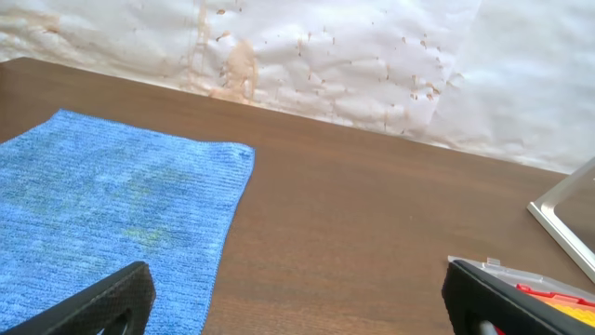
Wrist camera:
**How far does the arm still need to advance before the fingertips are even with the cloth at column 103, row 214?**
0.167 m

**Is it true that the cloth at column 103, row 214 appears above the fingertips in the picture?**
Yes

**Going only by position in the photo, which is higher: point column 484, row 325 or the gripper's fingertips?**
The gripper's fingertips

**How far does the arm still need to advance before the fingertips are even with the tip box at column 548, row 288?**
0.189 m

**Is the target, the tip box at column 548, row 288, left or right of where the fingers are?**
Right

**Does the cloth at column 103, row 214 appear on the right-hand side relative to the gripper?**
No

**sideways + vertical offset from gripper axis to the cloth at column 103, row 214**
Left by 0.201 m / down by 0.103 m

